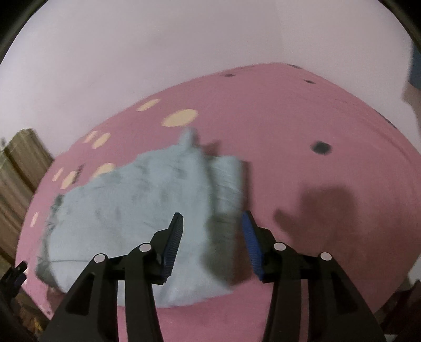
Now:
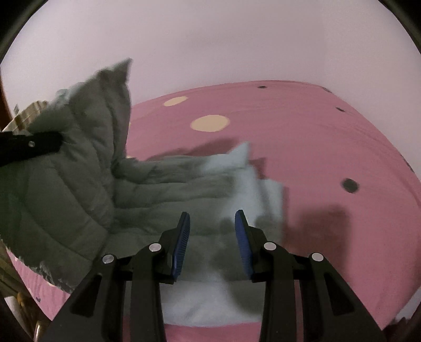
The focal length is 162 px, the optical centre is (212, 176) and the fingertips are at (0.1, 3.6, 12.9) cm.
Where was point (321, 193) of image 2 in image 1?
[290, 161]
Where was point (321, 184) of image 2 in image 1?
[289, 152]
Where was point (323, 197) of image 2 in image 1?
[292, 165]
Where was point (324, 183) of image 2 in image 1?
[292, 151]
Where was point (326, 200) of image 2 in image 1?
[295, 167]
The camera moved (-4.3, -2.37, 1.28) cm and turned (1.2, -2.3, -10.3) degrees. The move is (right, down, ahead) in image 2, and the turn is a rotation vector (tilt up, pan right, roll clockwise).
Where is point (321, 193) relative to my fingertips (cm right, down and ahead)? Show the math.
In image 1: (290, 161)
Lens distortion: too large to triangulate
Depth by eye ≈ 23.1 cm
Right of the camera ≈ 18.9 cm
Down from the camera ≈ 2.9 cm
Offset = (right, down, depth) − fingertips = (18.9, 2.9, 23.1) − (0.1, 3.6, 12.9) = (18.8, -0.7, 10.2) cm
Between the fingers? no
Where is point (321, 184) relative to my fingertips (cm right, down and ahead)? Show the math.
In image 1: (289, 152)
Lens distortion: too large to triangulate
Depth by eye ≈ 24.4 cm
Right of the camera ≈ 19.9 cm
Down from the camera ≈ 1.3 cm
Offset = (right, down, depth) − fingertips = (19.9, 1.3, 24.4) − (0.1, 3.6, 12.9) = (19.8, -2.3, 11.5) cm
Between the fingers? no
